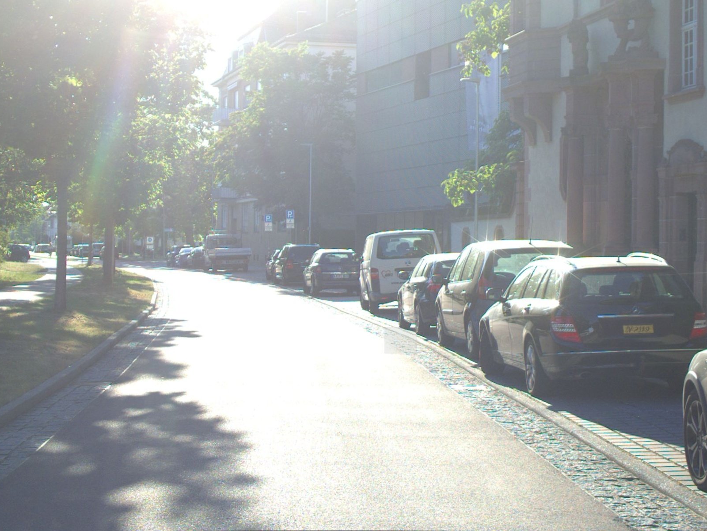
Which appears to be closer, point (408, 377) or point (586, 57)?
point (408, 377)

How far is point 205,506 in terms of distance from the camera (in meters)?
8.77

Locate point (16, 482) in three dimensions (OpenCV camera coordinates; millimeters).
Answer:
(-2178, 1392, 9742)

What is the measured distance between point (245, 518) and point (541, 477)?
278cm

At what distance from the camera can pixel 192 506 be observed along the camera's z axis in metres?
8.72

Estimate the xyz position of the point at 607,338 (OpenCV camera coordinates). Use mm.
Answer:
(2489, 707, 14860)

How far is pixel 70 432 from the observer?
12408mm

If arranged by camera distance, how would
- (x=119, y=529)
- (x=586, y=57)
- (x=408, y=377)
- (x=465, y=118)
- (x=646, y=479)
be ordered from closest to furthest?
(x=119, y=529), (x=646, y=479), (x=408, y=377), (x=586, y=57), (x=465, y=118)

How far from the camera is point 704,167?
2924 cm

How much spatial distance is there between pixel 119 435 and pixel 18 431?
3.13 feet

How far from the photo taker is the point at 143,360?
20034 mm

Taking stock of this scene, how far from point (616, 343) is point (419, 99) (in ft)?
209

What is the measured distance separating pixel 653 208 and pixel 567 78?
286 inches

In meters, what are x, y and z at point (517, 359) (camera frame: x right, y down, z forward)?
(1.90, 1.08, 17.60)

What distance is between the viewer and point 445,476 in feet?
33.4

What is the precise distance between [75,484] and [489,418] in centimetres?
520

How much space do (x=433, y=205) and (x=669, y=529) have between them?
6436 centimetres

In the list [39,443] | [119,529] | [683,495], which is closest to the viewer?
[119,529]

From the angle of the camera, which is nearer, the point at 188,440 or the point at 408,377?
the point at 188,440

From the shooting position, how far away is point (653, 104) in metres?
31.0

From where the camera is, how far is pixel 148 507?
874 centimetres

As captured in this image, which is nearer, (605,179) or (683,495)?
(683,495)

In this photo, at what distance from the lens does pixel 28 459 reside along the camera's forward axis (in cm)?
1083
